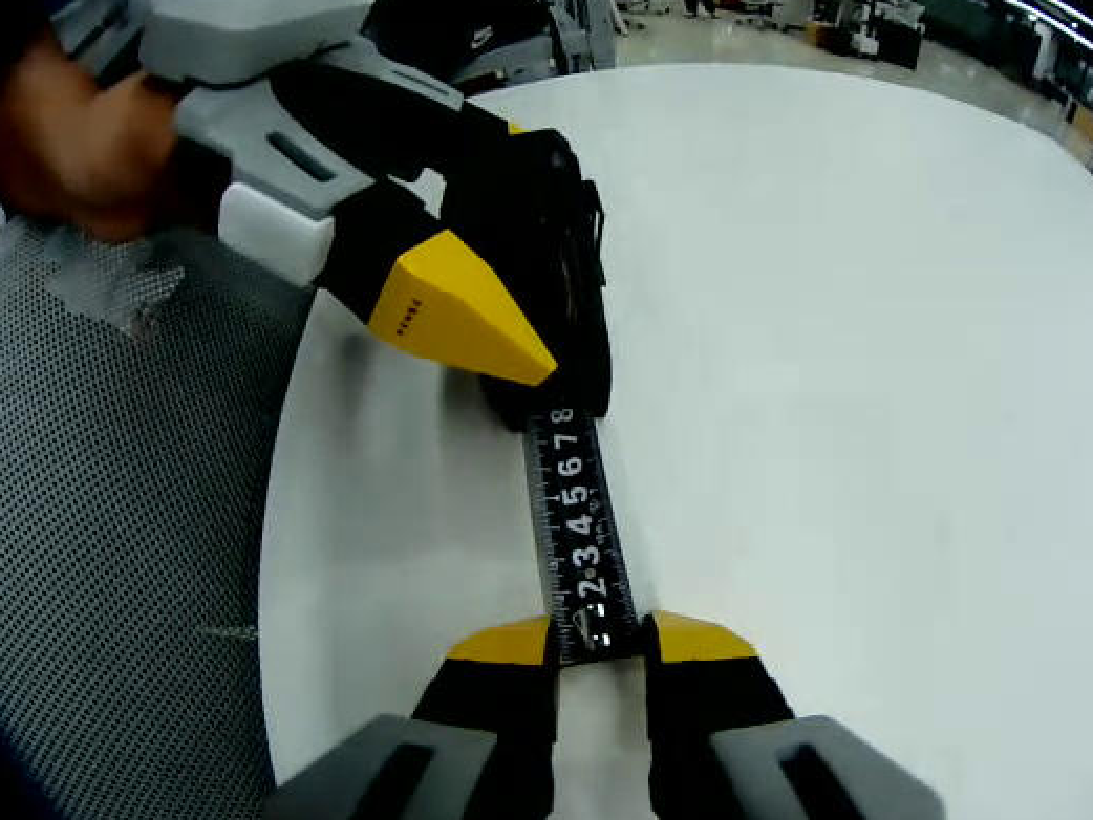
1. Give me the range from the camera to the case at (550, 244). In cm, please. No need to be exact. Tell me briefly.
From where the picture was taken, the case at (550, 244) is about 12cm away.
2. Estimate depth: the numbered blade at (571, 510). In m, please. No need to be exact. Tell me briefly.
In this image, the depth of the numbered blade at (571, 510) is roughly 0.13m.
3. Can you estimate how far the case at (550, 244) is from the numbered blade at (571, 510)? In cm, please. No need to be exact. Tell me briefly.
The numbered blade at (571, 510) and the case at (550, 244) are 8cm apart.
